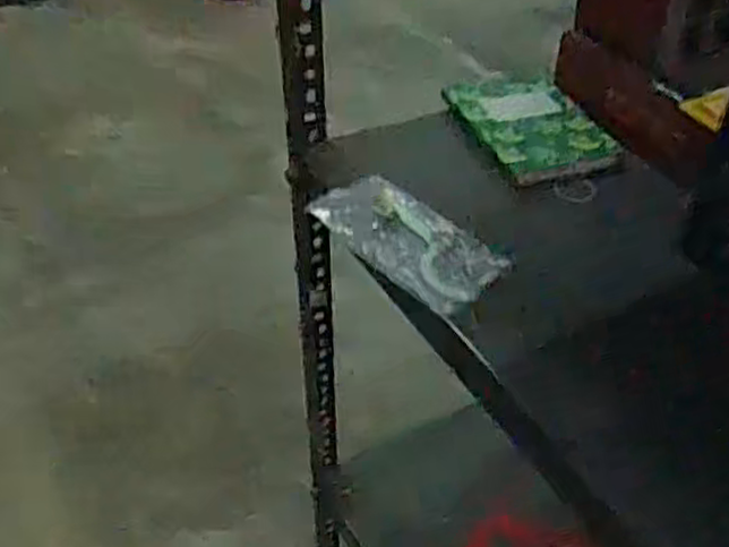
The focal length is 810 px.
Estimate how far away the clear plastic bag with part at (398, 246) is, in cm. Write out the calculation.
Endpoints: (330, 190), (482, 291)
Real size ≈ 13.3 cm
Apparent size = √((482 - 330)² + (291 - 190)²) = 182 px
Depth = focal length × real size / apparent size = 810 × 13.3 / 182 = 59.2 cm
